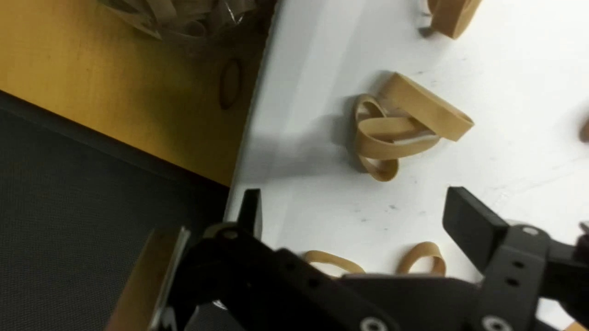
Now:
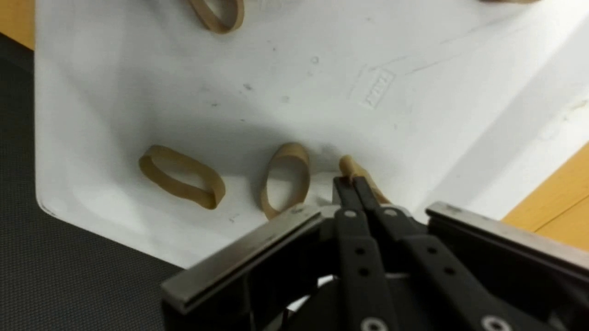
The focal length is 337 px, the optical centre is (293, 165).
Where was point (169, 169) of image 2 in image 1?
[322, 266]
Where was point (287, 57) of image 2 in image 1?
[426, 186]
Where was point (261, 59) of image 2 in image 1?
[405, 188]
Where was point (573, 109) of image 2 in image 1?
out of view
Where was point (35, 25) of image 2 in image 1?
[235, 180]
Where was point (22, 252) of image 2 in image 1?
out of view
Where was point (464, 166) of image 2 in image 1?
hidden
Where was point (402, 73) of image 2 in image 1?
[519, 190]
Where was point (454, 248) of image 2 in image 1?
on the gripper
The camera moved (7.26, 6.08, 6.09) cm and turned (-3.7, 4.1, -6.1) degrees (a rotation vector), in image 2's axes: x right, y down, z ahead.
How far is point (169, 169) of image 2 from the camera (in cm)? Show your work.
Same point in image 1: (322, 266)
Lens distortion: small
Corrected for the turn = (322, 266) rotated by (3.7, -4.1, 6.1) degrees = (288, 244)
Shift in x = 288 - 169 = 119 px
Pixels from centre = 288 - 293 = -5 px
Depth = (focal length * move right - pixels from centre * move ahead) / shift = (337 * 7.26 - (-5) * 6.09) / 119 = (2446.62 - (-30.45)) / 119 = 2477.07 / 119 = 20.8 cm
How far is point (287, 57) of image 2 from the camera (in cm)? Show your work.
Same point in image 1: (426, 186)
Lens distortion: small
Corrected for the turn = (426, 186) rotated by (3.7, -4.1, 6.1) degrees = (397, 176)
Shift in y = 176 - 57 = 119 px
Pixels from centre = 176 - 165 = 11 px
Depth = (focal length * move down - pixels from centre * move ahead) / shift = (337 * 6.08 - 11 * 6.09) / 119 = (2048.96 - 66.99) / 119 = 1981.97 / 119 = 16.7 cm
